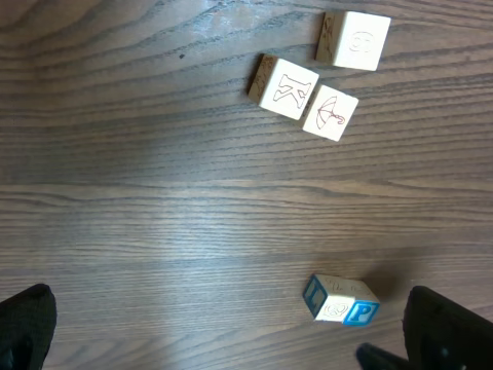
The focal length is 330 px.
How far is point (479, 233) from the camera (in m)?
0.339
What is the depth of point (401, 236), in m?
0.319
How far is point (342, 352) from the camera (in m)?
0.382
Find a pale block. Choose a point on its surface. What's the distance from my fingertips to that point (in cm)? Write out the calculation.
Where the fingertips would meet: at (222, 303), depth ≈ 9.5 cm
Pale block: at (354, 31), depth ≈ 19.4 cm
Ahead = object depth - fingertip depth = 19.4 - 9.5 = 9.9 cm
Right of the fingertips ≈ 7.7 cm
Down from the fingertips ≈ -12.4 cm
Distance = √(ahead² + right² + down²) = √(9.9² + 7.7² + (-12.4)²) = 17.6 cm
